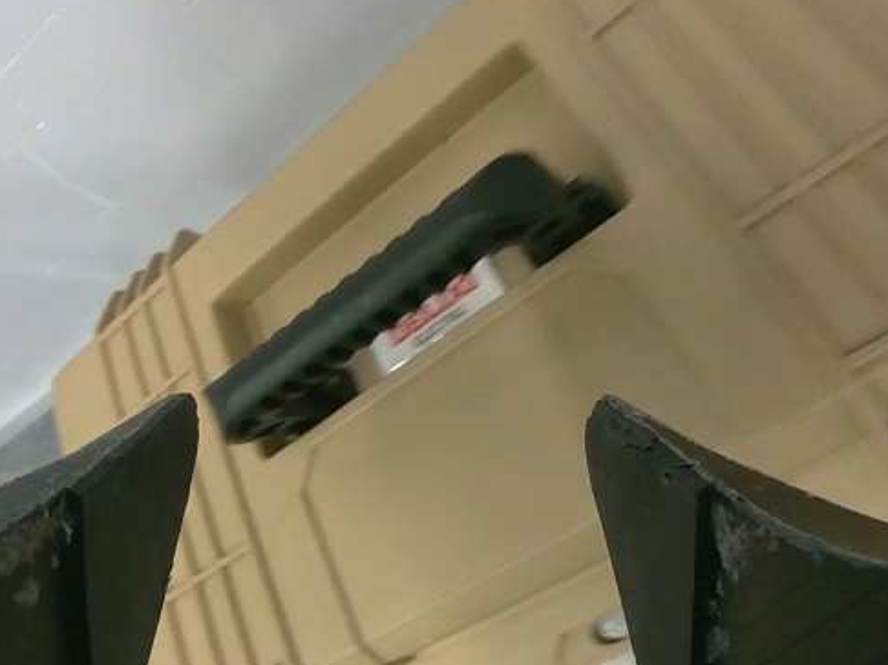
### I need to know whether the ribbed black carry handle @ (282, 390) is less than 0.047 m from the hand's fingertips. True or false?
false

